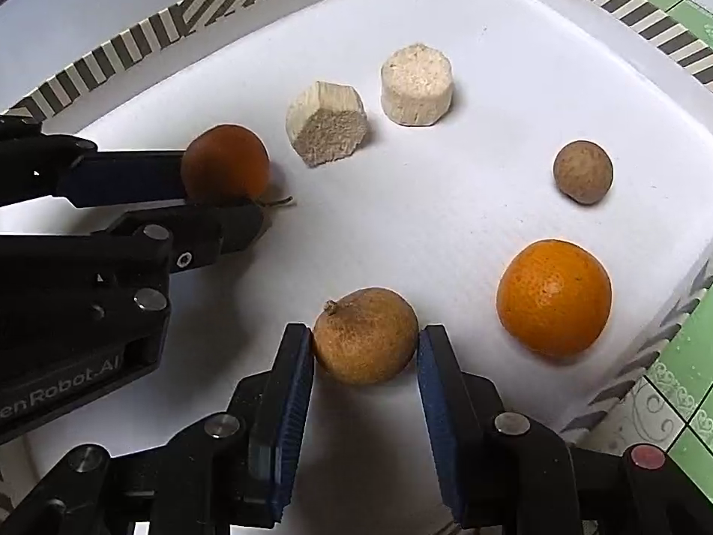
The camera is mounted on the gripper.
**Would the tan round fruit @ (363, 334) turn out too wide for fingers spreading to 0.011 m?**
Yes

**Seen in the photo, is the tan round fruit @ (363, 334) positioned left or right of the orange @ (555, 290)?**
Left

